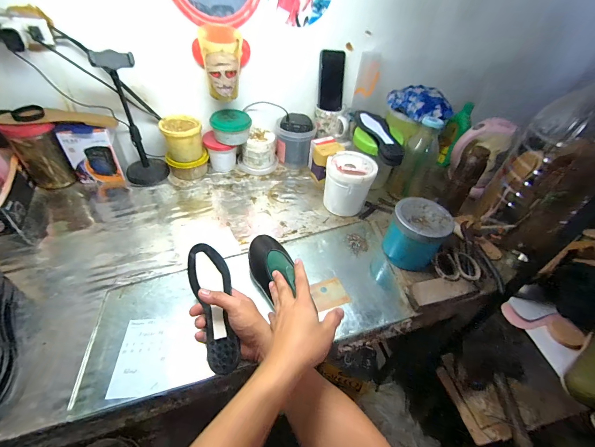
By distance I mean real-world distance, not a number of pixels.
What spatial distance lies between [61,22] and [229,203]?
0.701 meters

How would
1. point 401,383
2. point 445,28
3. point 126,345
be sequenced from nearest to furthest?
1. point 126,345
2. point 445,28
3. point 401,383

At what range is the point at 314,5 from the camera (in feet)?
2.355

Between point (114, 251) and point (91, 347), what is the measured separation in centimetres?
21.6

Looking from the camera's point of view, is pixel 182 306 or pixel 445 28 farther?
pixel 445 28

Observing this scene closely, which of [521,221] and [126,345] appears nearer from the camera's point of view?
[126,345]

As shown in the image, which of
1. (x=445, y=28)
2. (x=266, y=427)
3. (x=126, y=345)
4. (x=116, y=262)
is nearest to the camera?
(x=266, y=427)

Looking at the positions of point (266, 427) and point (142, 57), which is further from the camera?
point (142, 57)

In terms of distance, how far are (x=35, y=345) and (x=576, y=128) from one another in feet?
3.387

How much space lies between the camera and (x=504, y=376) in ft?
2.407

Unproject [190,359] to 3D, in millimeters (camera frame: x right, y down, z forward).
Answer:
(-182, 232, 476)

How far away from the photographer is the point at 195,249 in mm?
538

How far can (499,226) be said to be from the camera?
2.341ft

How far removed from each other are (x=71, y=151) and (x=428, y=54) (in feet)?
3.550

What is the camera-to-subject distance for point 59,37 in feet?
1.960

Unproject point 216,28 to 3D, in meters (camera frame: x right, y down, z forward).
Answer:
(-0.194, -0.462, 0.664)

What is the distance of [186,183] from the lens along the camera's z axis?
31.72 inches

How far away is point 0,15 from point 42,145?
0.830 feet

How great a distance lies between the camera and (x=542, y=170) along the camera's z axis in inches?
24.02

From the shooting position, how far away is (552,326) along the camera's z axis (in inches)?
22.84

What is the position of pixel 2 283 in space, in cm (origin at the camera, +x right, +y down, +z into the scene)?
(-51.8, 10.6, 49.1)

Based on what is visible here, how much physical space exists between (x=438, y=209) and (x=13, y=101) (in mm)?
1016

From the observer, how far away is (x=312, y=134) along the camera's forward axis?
839mm
